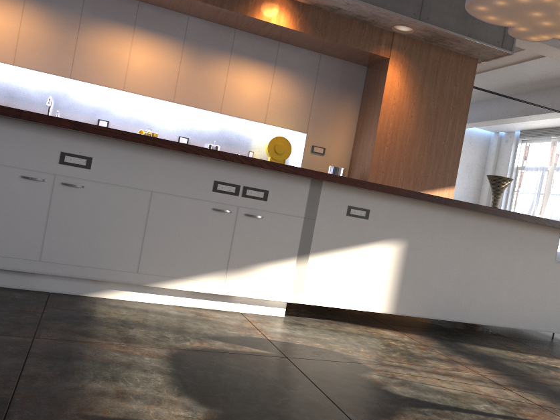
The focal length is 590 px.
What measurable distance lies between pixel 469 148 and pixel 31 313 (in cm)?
1608

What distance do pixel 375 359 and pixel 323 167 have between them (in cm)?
378

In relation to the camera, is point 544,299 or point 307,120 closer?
point 544,299

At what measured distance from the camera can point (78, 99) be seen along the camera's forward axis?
20.0 ft

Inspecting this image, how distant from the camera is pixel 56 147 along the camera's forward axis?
3.36 metres

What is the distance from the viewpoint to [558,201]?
1451 cm

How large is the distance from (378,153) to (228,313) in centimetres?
315

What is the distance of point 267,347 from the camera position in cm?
298

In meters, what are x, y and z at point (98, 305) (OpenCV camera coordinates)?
(-0.98, 0.52, 3.30)

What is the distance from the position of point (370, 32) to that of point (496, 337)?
11.1 feet

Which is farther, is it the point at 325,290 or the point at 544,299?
the point at 544,299

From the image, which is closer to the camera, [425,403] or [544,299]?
[425,403]

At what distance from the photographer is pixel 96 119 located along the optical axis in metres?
6.16

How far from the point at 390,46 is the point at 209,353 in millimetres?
4480

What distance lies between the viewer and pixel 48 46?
5778mm

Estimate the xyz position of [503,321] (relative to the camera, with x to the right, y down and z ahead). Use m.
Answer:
(1.67, 0.84, 4.30)

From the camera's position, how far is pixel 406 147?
6.31 m

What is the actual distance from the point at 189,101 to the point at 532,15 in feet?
11.0

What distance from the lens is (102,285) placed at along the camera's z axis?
3.53m

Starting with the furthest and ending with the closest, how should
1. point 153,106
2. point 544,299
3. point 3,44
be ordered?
point 153,106 > point 3,44 > point 544,299

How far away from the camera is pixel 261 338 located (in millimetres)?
3147

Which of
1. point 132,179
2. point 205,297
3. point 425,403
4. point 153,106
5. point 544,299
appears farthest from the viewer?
point 153,106

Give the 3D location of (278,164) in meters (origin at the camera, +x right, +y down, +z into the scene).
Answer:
(-0.01, -0.27, 3.60)
